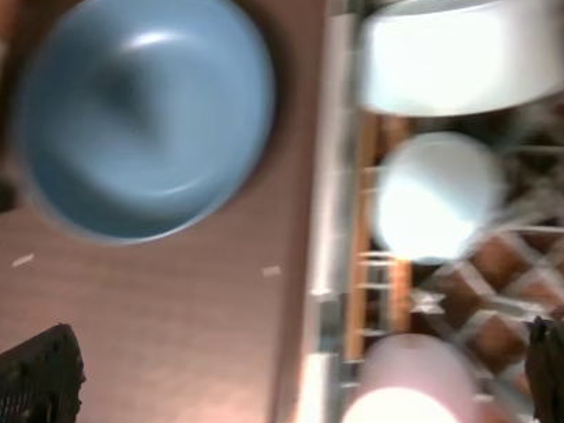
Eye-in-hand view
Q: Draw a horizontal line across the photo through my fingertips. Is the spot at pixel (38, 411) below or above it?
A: In the photo, the spot at pixel (38, 411) is below the fingertips.
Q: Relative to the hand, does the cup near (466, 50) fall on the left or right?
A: Hmm, right.
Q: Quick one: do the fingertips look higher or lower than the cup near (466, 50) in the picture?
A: The fingertips are lower in the picture.
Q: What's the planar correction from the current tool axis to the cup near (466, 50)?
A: Move the gripper 3.3 inches to the right and 1.7 inches up.
